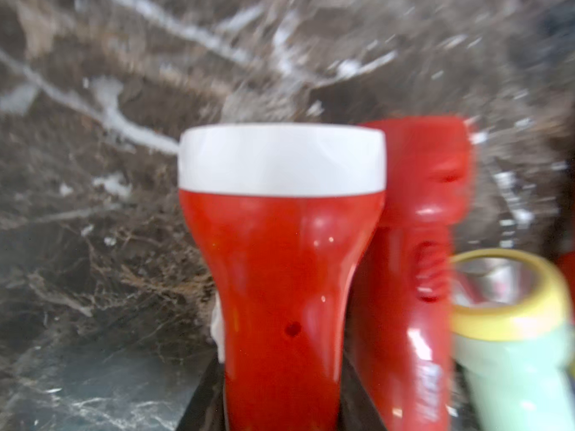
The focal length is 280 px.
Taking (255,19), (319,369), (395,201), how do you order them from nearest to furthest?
1. (319,369)
2. (395,201)
3. (255,19)

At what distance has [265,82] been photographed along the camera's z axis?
0.381 ft

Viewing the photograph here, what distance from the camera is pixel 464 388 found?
0.153 metres

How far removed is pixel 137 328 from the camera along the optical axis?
112mm

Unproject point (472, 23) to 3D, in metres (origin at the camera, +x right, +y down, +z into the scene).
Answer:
(0.089, -0.087, 0.138)

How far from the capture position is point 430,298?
0.098 m

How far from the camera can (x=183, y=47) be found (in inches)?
4.21

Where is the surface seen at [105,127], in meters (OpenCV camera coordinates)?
(-0.068, -0.031, 0.103)

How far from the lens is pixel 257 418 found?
0.061m

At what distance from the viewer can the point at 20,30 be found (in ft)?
0.306

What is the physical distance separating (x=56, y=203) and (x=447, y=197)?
0.135 m

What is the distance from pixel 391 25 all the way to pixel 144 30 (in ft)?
0.345

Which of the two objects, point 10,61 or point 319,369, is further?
point 10,61

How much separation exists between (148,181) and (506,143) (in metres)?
0.172

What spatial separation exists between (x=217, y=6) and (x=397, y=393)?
150mm

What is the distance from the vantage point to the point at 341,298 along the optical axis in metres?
0.062

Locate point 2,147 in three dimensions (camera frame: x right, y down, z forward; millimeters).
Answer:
(-101, -23, 95)

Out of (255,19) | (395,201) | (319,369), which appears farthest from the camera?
(255,19)

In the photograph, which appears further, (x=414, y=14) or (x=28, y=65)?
(x=414, y=14)

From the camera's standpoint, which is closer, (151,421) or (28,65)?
(28,65)

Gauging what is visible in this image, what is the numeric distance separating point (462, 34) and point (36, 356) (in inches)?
8.82

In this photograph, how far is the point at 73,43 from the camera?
98mm
